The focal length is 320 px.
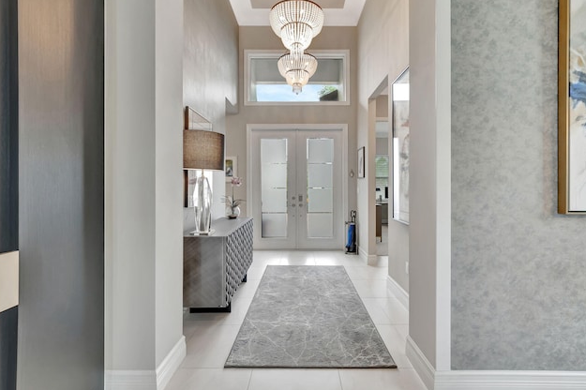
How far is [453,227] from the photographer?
188 cm

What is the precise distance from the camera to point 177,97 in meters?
2.28

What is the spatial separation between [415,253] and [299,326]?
1.25 metres

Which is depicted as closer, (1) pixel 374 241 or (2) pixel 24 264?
(2) pixel 24 264

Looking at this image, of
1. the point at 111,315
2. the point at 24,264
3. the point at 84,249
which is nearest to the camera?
the point at 24,264

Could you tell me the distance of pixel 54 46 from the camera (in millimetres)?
1317

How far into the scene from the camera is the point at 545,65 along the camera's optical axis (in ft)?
6.14

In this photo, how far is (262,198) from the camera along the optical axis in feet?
20.8

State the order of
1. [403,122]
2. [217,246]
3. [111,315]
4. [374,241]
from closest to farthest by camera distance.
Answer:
[111,315], [217,246], [403,122], [374,241]

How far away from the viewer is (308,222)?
249 inches

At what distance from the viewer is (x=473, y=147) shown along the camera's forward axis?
1875 mm

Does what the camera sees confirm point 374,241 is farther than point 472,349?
Yes

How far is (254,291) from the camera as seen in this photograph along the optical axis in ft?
12.5

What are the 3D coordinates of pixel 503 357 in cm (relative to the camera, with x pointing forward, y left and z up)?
(189, -123, -95)

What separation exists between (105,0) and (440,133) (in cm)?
200

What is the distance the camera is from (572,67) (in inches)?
72.2

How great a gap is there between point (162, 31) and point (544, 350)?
2980 mm

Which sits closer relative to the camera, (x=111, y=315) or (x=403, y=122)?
(x=111, y=315)

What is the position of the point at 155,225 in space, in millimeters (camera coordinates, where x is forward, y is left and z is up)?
(1873, 801, -177)

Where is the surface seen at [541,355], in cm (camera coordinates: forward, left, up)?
(189, -145, -94)

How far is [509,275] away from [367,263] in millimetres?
3316

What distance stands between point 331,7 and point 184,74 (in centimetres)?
379

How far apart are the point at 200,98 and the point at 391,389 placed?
11.1 feet
